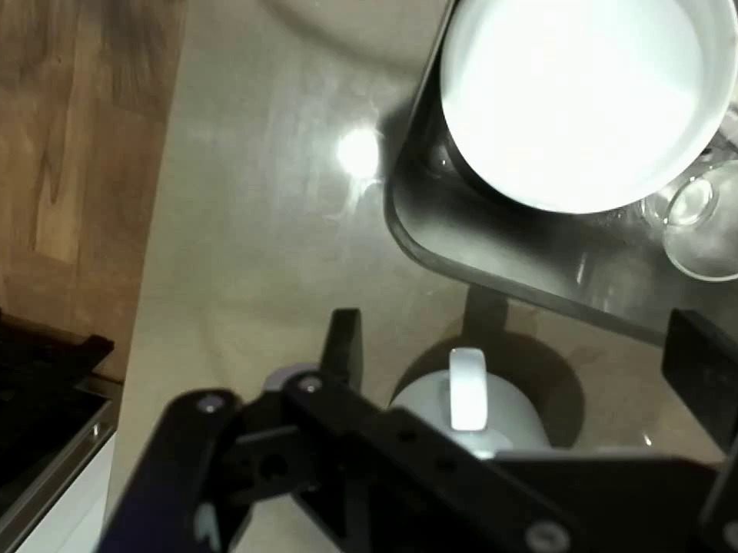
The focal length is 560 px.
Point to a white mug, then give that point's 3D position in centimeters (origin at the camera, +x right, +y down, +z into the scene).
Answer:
(465,400), at (3.6, 4.6, 20.7)

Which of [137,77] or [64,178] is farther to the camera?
[64,178]

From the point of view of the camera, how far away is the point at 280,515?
319 millimetres

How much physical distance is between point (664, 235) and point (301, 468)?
0.32 meters

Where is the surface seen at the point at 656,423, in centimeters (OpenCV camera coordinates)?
(13.8, 7.1, 26.1)

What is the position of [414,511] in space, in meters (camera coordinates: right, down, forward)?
(0.007, 0.034, 0.082)

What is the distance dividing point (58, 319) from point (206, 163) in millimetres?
1375

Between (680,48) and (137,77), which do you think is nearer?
(680,48)

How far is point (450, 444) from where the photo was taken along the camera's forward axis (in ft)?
0.29

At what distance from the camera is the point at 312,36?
0.713ft

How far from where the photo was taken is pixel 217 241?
258 millimetres

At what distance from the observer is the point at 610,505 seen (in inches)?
3.23

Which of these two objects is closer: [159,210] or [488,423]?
[488,423]

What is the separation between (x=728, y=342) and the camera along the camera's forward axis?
12.8 cm

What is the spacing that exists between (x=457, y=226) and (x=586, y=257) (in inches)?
4.12

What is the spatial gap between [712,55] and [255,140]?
0.817 ft

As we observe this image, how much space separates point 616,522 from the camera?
7.9 cm

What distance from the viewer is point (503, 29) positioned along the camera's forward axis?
0.31m
